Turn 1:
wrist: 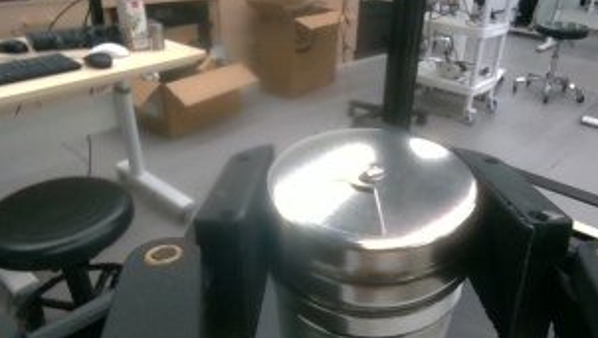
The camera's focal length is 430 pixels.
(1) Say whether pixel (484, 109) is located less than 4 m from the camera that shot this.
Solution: yes
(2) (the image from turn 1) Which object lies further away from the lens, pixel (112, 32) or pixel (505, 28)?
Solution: My answer is pixel (505, 28).
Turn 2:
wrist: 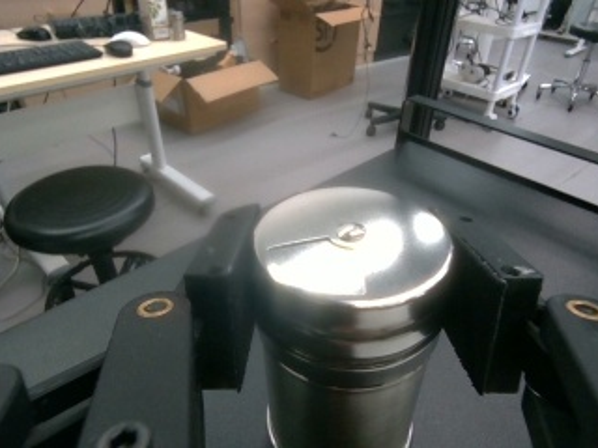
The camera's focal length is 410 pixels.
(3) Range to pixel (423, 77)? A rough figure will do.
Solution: Around 1.3 m.
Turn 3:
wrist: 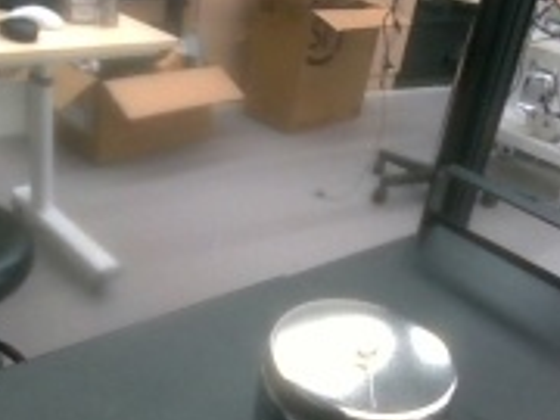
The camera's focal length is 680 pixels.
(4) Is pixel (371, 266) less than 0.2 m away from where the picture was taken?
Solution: no
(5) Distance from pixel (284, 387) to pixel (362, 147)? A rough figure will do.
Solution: About 2.7 m.
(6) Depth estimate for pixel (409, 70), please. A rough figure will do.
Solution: Looks like 3.4 m.
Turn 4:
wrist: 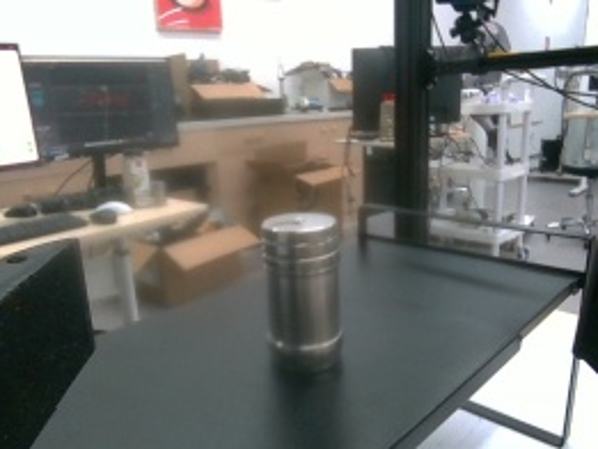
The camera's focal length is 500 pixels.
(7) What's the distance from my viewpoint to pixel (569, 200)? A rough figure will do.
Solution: About 4.1 m.
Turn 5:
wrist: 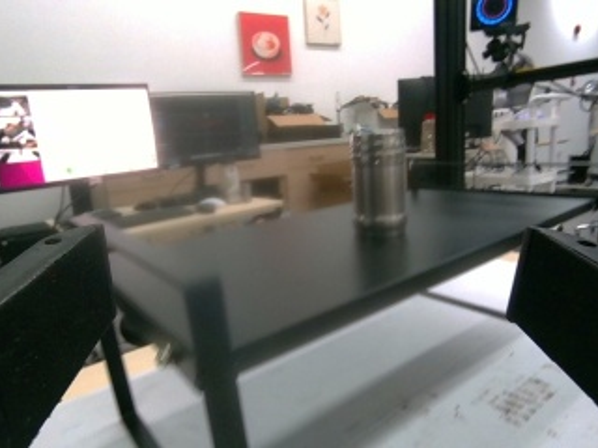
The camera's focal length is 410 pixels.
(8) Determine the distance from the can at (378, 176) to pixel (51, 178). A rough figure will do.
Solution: Around 1.5 m, point to point.
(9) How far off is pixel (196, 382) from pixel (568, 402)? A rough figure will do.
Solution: roughly 0.3 m
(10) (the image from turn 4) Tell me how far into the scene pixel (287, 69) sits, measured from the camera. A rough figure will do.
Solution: Roughly 3.7 m.
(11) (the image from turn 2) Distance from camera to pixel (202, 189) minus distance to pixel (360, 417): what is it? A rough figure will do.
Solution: By about 1.6 m.
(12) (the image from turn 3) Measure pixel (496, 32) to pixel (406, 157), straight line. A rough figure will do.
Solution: My estimate is 1.5 m.
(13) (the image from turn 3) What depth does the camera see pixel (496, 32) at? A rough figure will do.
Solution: Depth: 1.3 m.
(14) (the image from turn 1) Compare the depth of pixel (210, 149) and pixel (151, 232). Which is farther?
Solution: pixel (210, 149)
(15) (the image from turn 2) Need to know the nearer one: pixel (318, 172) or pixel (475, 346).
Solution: Pixel (475, 346) is in front.
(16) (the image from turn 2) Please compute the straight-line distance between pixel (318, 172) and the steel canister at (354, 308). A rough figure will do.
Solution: It's about 1.9 m.
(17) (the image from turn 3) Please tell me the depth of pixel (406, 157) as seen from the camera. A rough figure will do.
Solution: The camera is 2.8 m from pixel (406, 157).
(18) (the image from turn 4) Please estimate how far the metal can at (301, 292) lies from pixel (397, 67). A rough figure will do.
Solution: Approximately 1.4 m.
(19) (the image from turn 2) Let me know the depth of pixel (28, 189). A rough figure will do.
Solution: Depth: 0.9 m.
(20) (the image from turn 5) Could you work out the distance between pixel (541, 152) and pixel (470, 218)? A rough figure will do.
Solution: Around 2.8 m, point to point.
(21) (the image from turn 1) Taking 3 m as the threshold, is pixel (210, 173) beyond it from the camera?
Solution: no
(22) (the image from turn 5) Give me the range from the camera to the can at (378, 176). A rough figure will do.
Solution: Its depth is about 0.3 m.
